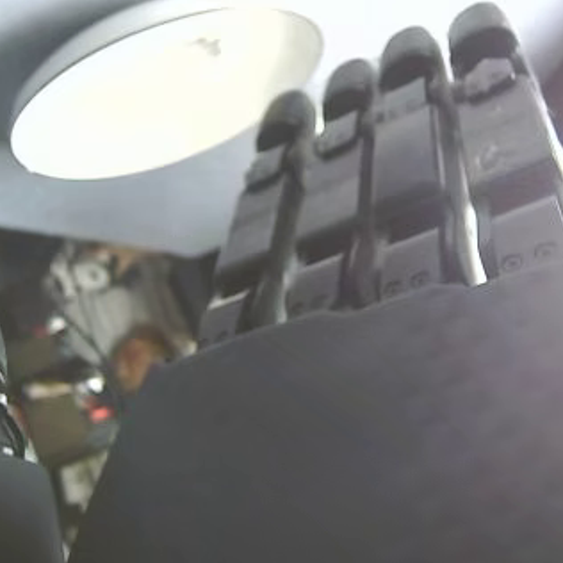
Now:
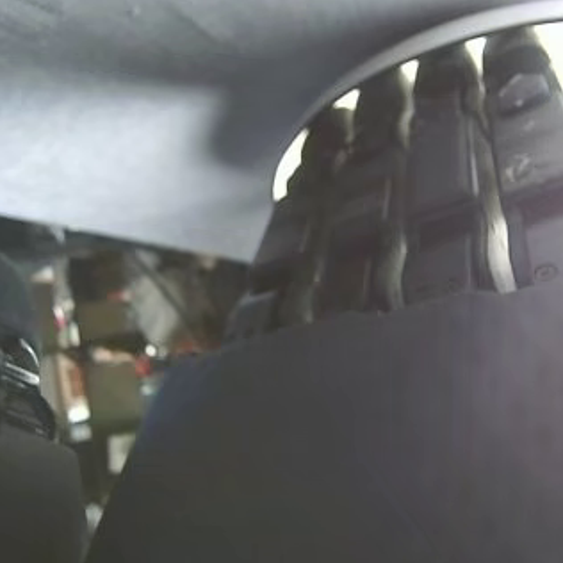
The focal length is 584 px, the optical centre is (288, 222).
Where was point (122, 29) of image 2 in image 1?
out of view
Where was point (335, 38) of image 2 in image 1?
[51, 10]
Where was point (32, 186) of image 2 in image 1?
out of view
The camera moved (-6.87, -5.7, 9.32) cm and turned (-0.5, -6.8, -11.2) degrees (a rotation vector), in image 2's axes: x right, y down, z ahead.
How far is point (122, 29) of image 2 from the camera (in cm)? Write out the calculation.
In image 1: out of view, so can't triangulate
Estimated depth ~ 15.3 cm
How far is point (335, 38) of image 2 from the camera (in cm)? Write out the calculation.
In image 1: (51, 10)
Lens distortion: small
With the camera's turn undone = (51, 10) rotated by (0.5, 6.8, 11.2) degrees = (171, -22)
Disparity in x = 171 - 335 = -164 px
Pixels from centre = 171 - 288 = -117 px
Depth = (focal length * move right - pixels from centre * move ahead) / disparity = (584 * (-6.87) - (-117) * 9.32) / (-164) = (-4012.08 - (-1090.44)) / (-164) = -2921.64 / (-164) = 17.8 cm
